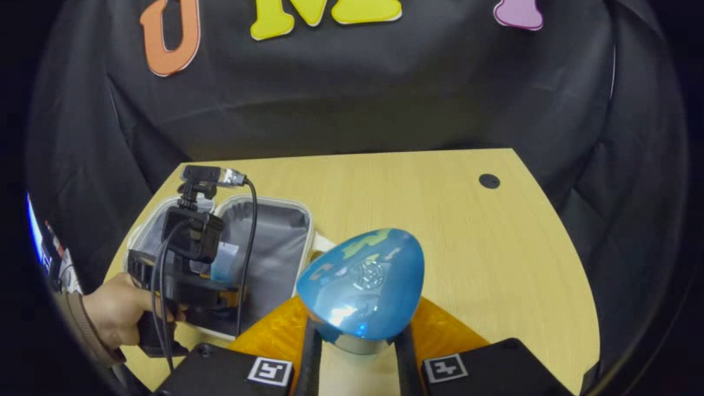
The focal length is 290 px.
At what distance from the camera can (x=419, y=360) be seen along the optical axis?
3.08 inches

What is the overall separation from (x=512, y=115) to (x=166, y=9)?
3.418 ft

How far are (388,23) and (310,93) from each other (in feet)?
0.91

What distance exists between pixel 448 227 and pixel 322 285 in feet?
1.57

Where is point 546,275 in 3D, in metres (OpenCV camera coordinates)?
(0.345, 0.160, 0.405)

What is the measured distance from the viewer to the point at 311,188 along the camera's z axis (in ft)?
2.19

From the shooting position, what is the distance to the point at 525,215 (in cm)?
52.5

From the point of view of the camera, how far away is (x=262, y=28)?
543 mm

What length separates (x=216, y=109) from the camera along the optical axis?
27.74 inches

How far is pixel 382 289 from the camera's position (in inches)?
3.62

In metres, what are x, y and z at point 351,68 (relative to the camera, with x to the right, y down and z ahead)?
(0.000, -0.349, 0.614)

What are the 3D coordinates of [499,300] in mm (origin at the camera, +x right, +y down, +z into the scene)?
(238, 189, 392)

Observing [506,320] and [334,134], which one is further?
[334,134]

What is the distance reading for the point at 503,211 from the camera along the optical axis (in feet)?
1.79

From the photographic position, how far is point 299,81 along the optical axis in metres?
0.64

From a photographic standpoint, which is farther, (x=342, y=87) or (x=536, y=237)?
(x=342, y=87)

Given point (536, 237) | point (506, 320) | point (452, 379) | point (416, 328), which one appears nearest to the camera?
point (452, 379)

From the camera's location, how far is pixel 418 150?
772 mm

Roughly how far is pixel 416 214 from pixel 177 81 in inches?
29.92

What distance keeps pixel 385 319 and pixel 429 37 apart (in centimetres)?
66.9

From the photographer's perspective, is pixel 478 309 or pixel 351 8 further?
pixel 351 8

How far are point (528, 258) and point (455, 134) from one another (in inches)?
17.14

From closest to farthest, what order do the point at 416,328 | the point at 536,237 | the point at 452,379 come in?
the point at 452,379
the point at 416,328
the point at 536,237
